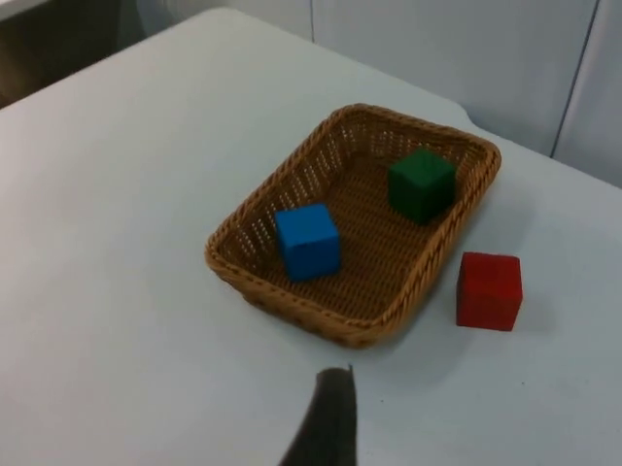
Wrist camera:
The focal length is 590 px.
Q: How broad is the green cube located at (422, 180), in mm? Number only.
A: 70
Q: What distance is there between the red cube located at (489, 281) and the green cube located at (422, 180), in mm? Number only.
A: 129
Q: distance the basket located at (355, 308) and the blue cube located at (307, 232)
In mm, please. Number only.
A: 83
